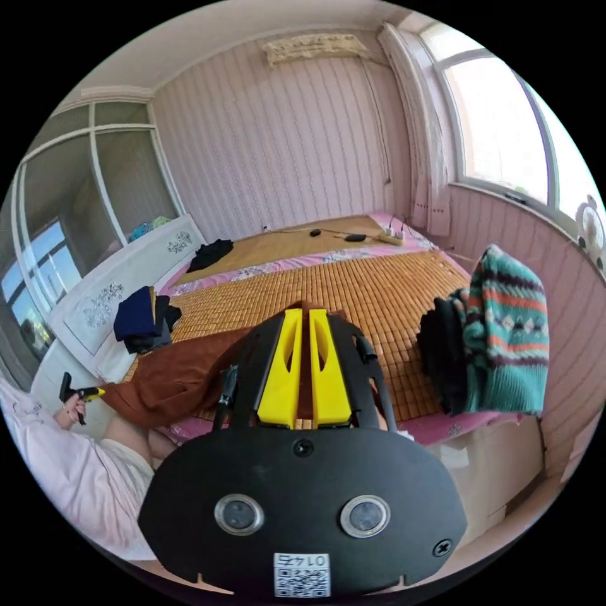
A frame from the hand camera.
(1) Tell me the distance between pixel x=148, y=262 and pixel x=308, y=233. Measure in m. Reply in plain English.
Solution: The Euclidean distance from pixel x=148, y=262 to pixel x=308, y=233 measures 1.574 m.
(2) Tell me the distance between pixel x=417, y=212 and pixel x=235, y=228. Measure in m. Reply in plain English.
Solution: The Euclidean distance from pixel x=417, y=212 to pixel x=235, y=228 measures 2.179 m.
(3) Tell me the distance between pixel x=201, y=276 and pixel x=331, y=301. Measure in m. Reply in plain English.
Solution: The Euclidean distance from pixel x=201, y=276 to pixel x=331, y=301 measures 1.223 m.
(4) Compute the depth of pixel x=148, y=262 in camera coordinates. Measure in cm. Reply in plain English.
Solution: Pixel x=148, y=262 appears at a camera distance of 125.4 cm.
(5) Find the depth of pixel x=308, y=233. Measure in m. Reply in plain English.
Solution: The z-distance from the camera to pixel x=308, y=233 is 1.586 m.
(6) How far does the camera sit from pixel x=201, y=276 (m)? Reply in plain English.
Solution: From the viewpoint of this photo, pixel x=201, y=276 is 1.388 m away.
